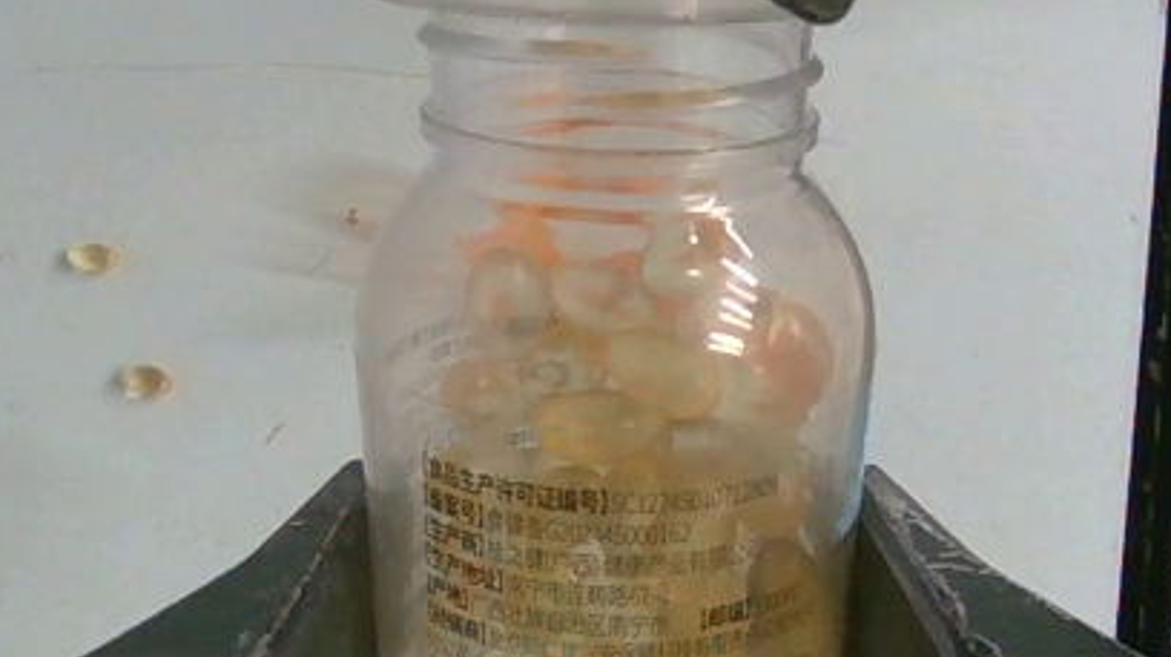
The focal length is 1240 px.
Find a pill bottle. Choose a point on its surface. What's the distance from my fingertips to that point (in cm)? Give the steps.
Where the fingertips would meet: pixel (629, 496), depth ≈ 14.9 cm
Pill bottle: pixel (612, 319), depth ≈ 10.2 cm
Forward = object depth - fingertip depth = 10.2 - 14.9 = -4.7 cm
Right of the fingertips ≈ -0.1 cm
Down from the fingertips ≈ -2.0 cm
Straight-line distance = √(forward² + right² + down²) = √((-4.7)² + (-0.1)² + (-2.0)²) = 5.1 cm
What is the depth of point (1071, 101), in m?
0.383
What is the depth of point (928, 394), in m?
0.356
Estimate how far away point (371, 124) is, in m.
0.387
